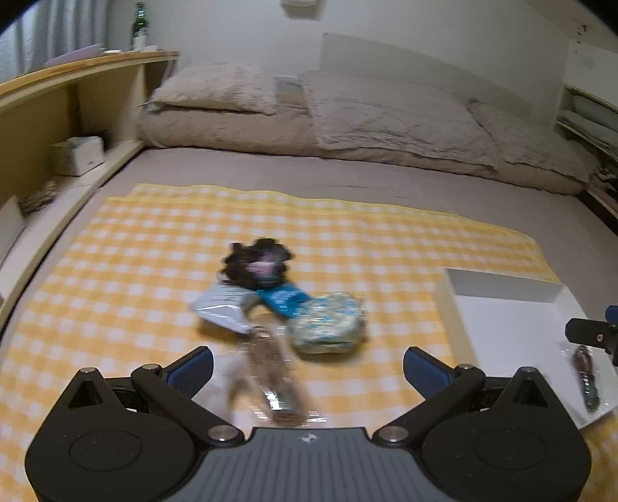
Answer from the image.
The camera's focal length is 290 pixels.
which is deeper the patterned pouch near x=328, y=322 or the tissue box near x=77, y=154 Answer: The tissue box.
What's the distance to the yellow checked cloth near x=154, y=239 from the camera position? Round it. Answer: Maybe 0.41m.
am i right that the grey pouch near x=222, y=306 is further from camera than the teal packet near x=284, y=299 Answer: nope
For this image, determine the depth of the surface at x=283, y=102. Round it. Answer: The surface at x=283, y=102 sits about 0.78m away.
